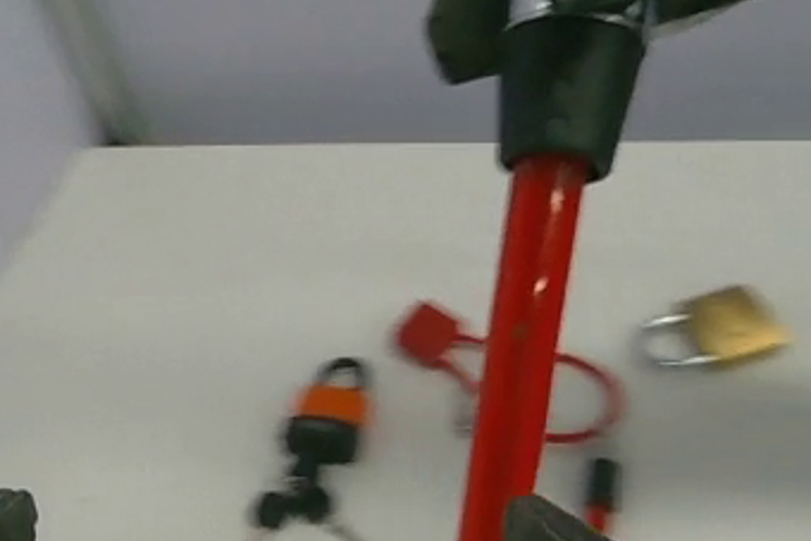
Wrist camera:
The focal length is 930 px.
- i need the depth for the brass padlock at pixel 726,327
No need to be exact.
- 50 centimeters
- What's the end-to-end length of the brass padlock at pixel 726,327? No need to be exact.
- 7 centimeters
